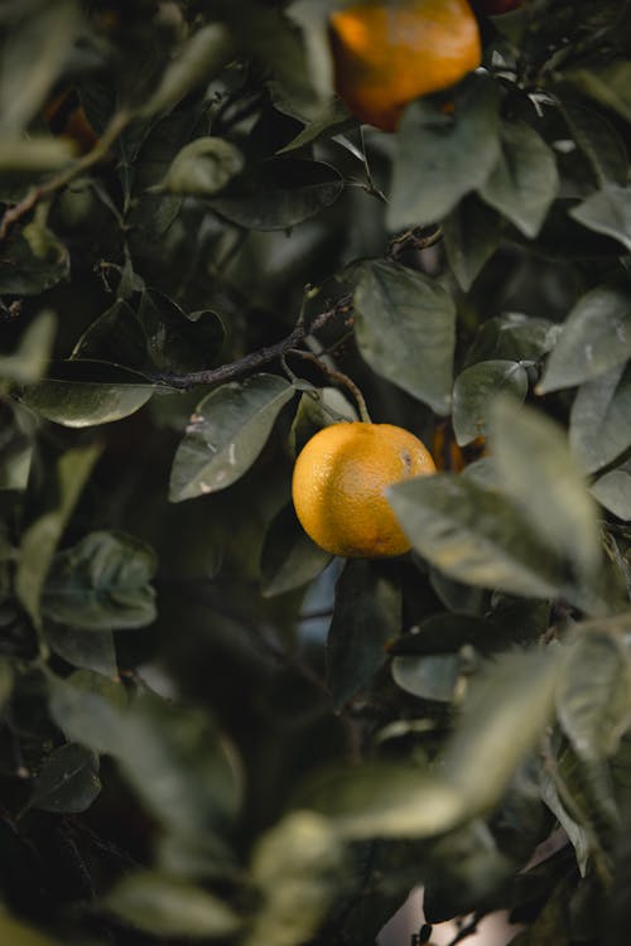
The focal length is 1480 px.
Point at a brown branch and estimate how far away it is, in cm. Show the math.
Location: (253, 356)
Opposite edges: (169, 386), (348, 305)
Size in the image = sqrt((348 - 169)^2 + (386 - 305)^2) = 196 px
Real size: about 10.0 cm
Distance from the camera = focal length * real size / size in the image = 1480 * 10.0 / 196 = 75.5 cm
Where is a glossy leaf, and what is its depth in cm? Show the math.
Location: (443, 154)
Opposite edges: (395, 228), (490, 82)
Size in the image = sqrt((490 - 395)^2 + (228 - 82)^2) = 174 px
Real size: about 7.4 cm
Distance from the camera = focal length * real size / size in the image = 1480 * 7.4 / 174 = 62.9 cm
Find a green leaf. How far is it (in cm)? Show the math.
Location: (51, 529)
Opposite edges: (22, 603), (83, 447)
Size in the image = sqrt((83 - 22)^2 + (603 - 447)^2) = 168 px
Real size: about 7.0 cm
Distance from the camera = focal length * real size / size in the image = 1480 * 7.0 / 168 = 61.7 cm
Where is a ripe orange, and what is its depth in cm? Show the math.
Location: (356, 487)
Opposite edges: (332, 553), (379, 424)
Size in the image = sqrt((379 - 332)^2 + (553 - 424)^2) = 137 px
Real size: about 6.7 cm
Distance from the camera = focal length * real size / size in the image = 1480 * 6.7 / 137 = 72.4 cm
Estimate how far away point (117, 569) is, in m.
0.661
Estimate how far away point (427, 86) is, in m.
0.650
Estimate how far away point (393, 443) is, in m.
0.729
